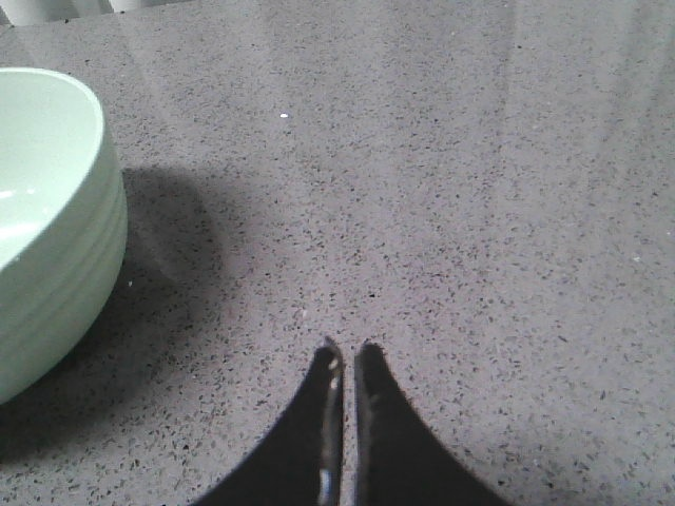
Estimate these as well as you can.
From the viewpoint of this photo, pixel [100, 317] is 10.9 in away.
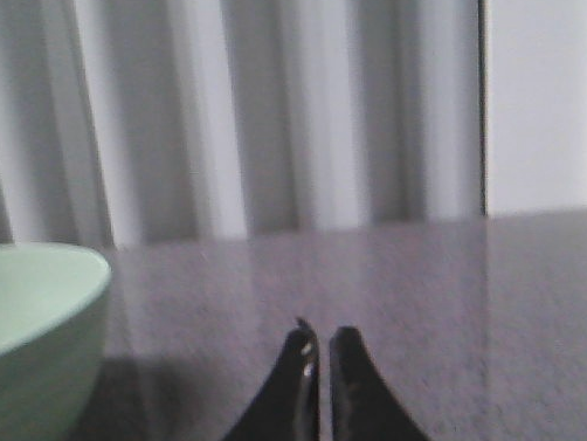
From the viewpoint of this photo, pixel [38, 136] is 27.2 in away.
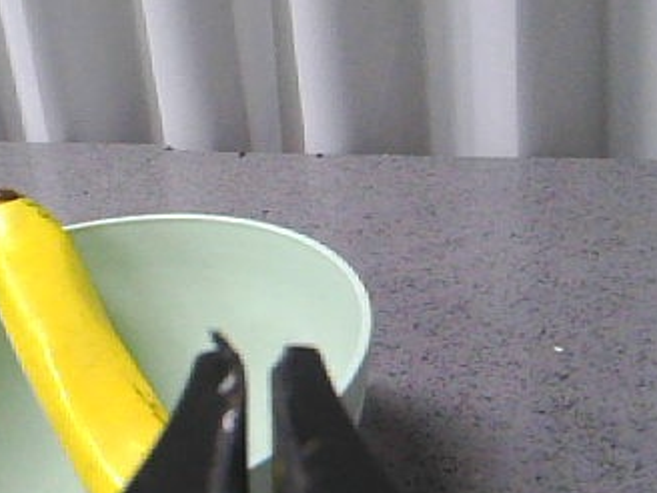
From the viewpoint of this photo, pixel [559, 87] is 27.6 in away.
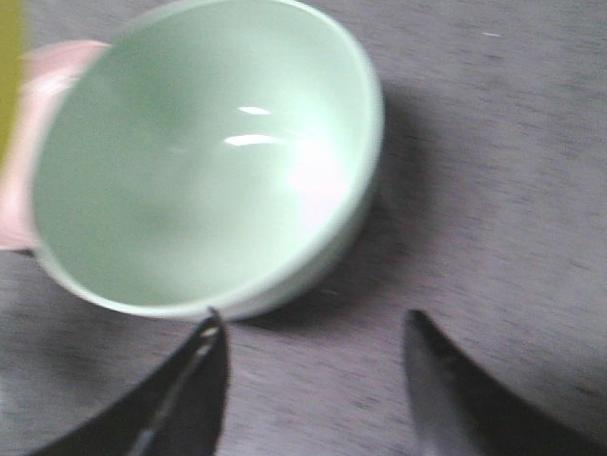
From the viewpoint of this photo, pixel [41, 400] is 12.2 in away.
